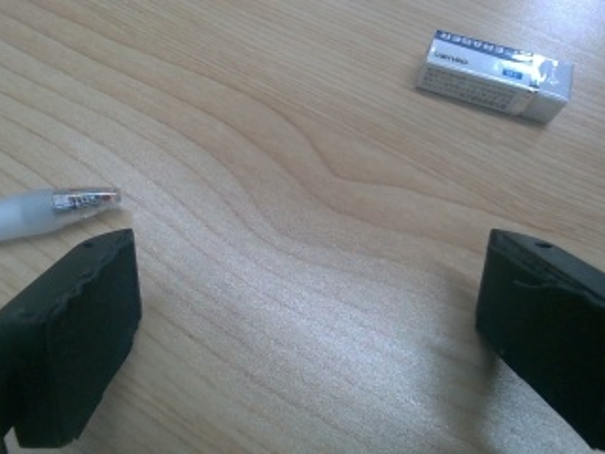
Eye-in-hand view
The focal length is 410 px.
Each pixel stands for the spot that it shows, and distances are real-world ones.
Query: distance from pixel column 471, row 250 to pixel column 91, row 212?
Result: 102 mm.
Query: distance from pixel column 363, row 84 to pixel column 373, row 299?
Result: 75 mm.
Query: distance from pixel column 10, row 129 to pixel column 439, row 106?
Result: 138 mm.
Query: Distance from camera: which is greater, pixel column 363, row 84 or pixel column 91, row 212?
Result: Pixel column 363, row 84.
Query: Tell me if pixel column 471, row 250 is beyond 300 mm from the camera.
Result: No.
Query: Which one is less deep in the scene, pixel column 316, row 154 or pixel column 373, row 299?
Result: Pixel column 373, row 299.
